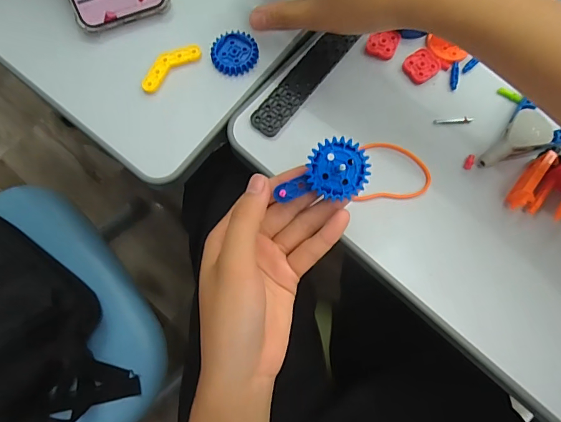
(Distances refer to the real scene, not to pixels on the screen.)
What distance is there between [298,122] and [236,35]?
9.5 centimetres

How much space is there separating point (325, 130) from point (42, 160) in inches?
37.43

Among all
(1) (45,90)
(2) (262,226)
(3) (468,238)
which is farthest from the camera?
(1) (45,90)

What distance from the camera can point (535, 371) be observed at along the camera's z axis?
0.916 ft

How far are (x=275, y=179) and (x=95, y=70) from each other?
0.654 feet

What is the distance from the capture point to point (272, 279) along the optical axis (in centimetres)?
27.3

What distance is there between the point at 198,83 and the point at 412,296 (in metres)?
0.244

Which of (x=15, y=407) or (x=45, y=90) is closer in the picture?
(x=45, y=90)

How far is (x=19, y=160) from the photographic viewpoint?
1018 millimetres

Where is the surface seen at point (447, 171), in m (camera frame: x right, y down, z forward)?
(0.132, -0.031, 0.316)

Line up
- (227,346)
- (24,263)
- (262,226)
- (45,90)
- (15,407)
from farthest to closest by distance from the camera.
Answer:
(24,263), (15,407), (45,90), (262,226), (227,346)

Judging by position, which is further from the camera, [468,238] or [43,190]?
[43,190]

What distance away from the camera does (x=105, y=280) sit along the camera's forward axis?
23.19 inches

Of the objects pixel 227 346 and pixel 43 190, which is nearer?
pixel 227 346

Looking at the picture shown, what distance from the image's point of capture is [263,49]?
0.346 metres

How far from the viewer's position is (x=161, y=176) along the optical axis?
0.320 metres

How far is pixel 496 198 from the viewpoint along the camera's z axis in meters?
0.310

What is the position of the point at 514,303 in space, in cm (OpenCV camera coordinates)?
(17.1, 6.7, 29.2)

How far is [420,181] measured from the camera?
0.312 m

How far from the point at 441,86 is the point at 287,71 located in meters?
0.128

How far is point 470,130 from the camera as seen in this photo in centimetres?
32.0

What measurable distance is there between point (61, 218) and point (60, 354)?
21.8 cm

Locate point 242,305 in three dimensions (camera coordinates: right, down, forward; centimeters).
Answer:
(-2.2, 5.4, 22.9)
